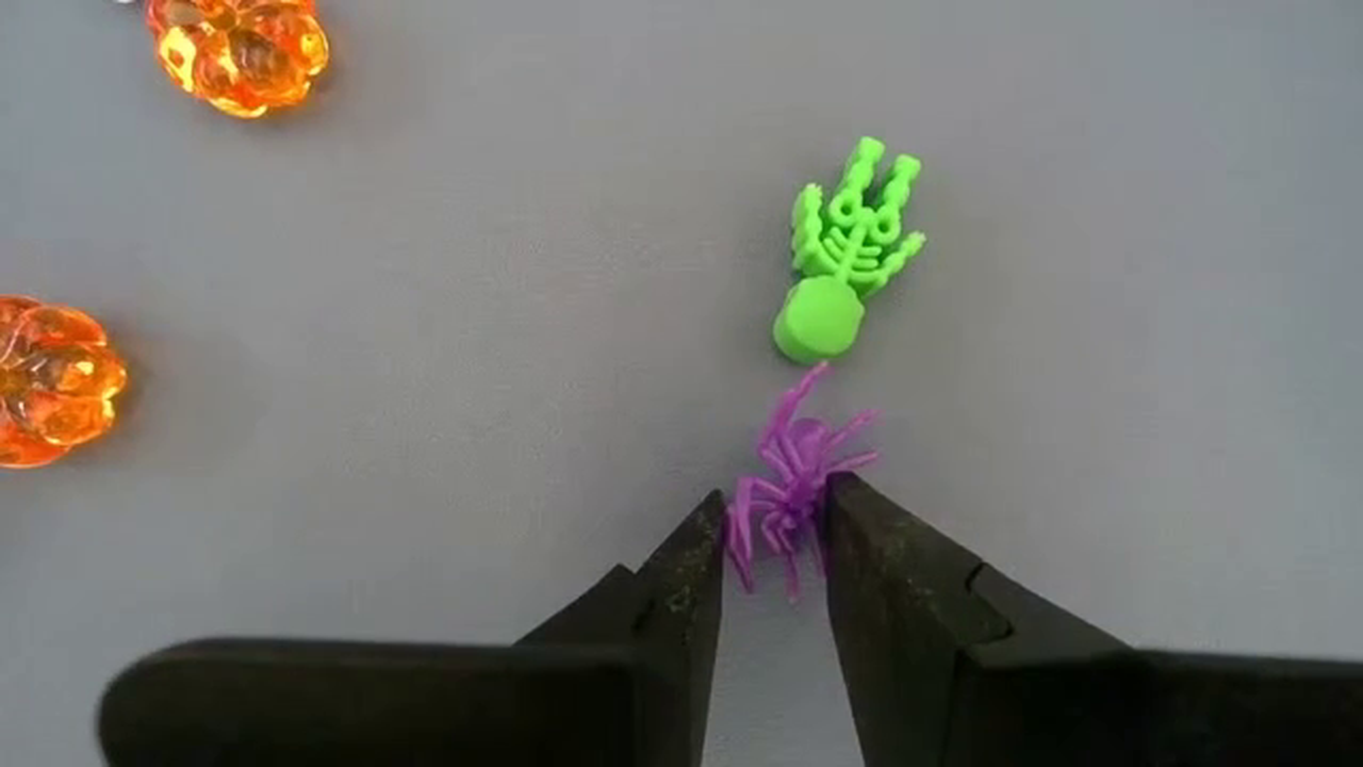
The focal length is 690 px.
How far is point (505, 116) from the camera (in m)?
0.108
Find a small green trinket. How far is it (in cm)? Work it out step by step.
Position in the image: (848, 248)
Endpoints: (775, 339), (907, 156)
Span in the image = √((907 - 775)² + (339 - 156)²) = 226 px
Physical span ≈ 3.3 cm
Distance from the camera = focal length · physical span / span in the image = 690 · 3.3 / 226 = 10.1 cm
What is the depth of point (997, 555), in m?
0.109
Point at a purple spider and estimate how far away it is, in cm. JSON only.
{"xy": [797, 444], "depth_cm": 10.6}
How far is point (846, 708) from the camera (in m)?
0.105
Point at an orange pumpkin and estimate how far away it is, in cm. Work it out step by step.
Position in the image: (64, 373)
Endpoints: (62, 307), (62, 454)
Span in the image = 454 - 307 = 147 px
Physical span ≈ 2.1 cm
Distance from the camera = focal length · physical span / span in the image = 690 · 2.1 / 147 = 9.9 cm
